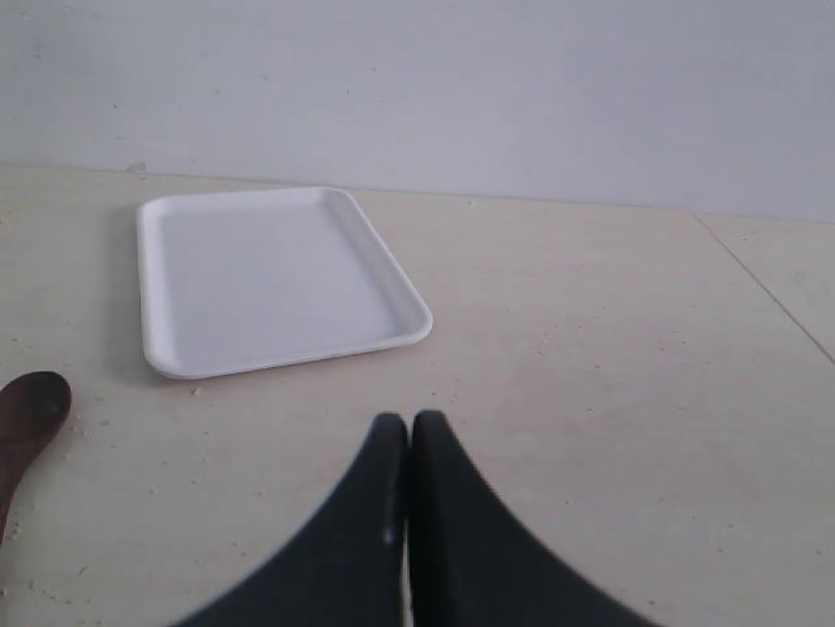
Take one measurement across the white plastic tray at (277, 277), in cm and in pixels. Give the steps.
Actual size ≈ 19.8 cm
Opposite edges: (141, 290), (403, 273)
Size in the image = √((403 − 141)² + (290 − 273)²) = 263 px
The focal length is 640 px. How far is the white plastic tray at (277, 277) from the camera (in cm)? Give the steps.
Depth = focal length × actual size / size in the image = 640 × 19.8 / 263 = 48.2 cm
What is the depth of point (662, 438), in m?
0.40
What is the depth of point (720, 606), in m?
0.31
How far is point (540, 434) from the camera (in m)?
0.39
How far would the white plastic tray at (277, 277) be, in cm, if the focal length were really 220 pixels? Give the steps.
Depth = focal length × actual size / size in the image = 220 × 19.8 / 263 = 16.6 cm
